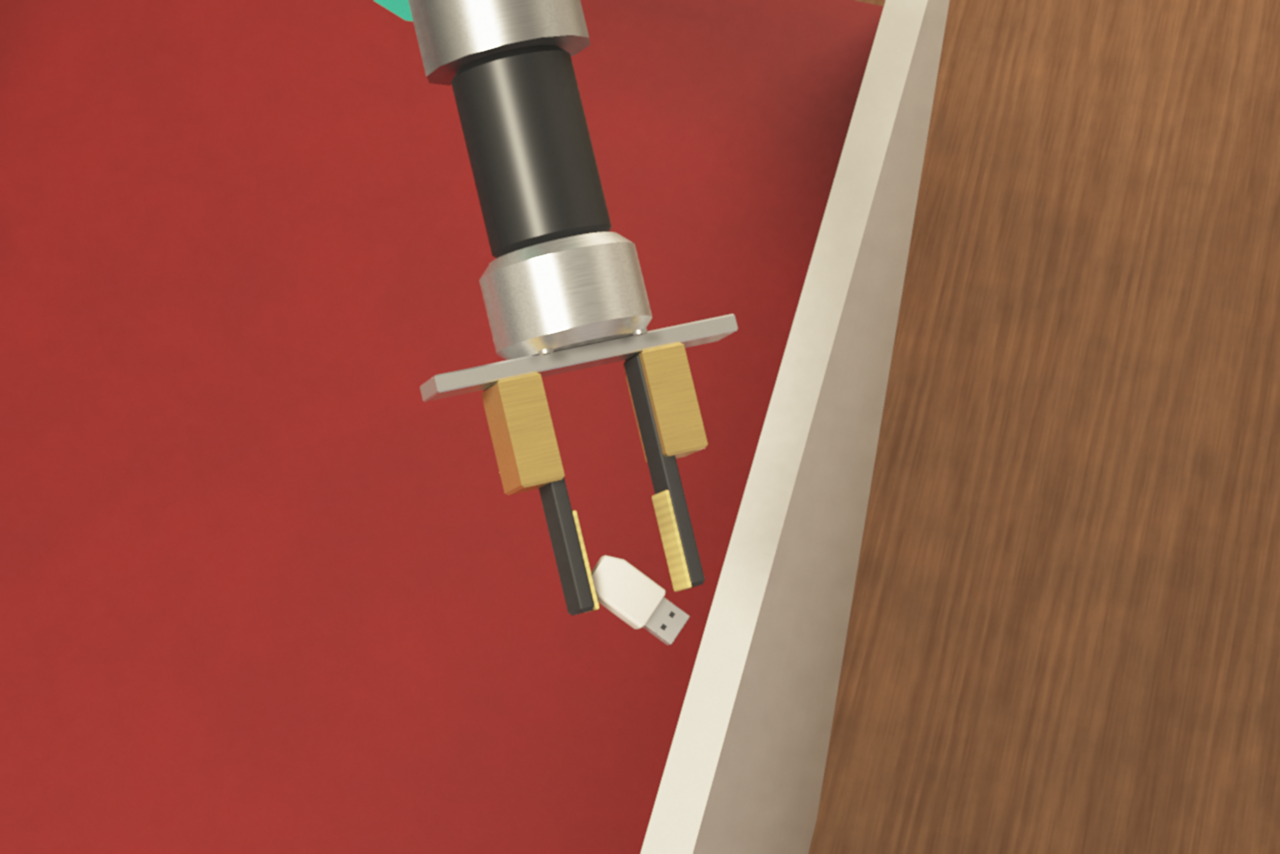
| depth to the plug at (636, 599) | 1.08 m |
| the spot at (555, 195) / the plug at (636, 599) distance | 0.14 m |
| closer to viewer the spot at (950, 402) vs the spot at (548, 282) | the spot at (548, 282) |
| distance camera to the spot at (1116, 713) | 2.54 m |
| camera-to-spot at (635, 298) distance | 1.08 m |
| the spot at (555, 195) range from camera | 1.07 m |
